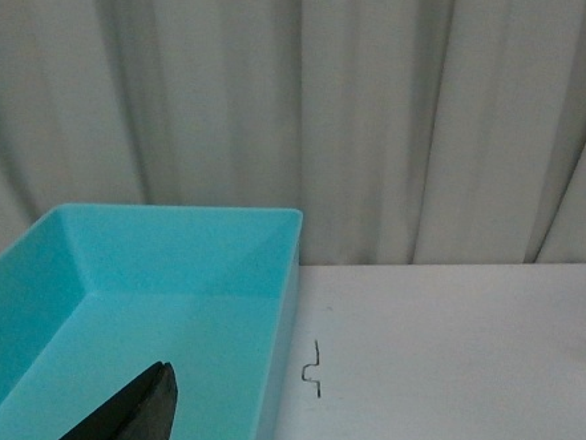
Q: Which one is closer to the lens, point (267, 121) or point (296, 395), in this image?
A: point (296, 395)
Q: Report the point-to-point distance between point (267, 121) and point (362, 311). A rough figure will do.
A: 0.21 m
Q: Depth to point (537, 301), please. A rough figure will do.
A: 0.55 m
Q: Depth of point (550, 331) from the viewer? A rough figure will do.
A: 0.50 m
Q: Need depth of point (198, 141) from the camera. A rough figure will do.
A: 0.53 m
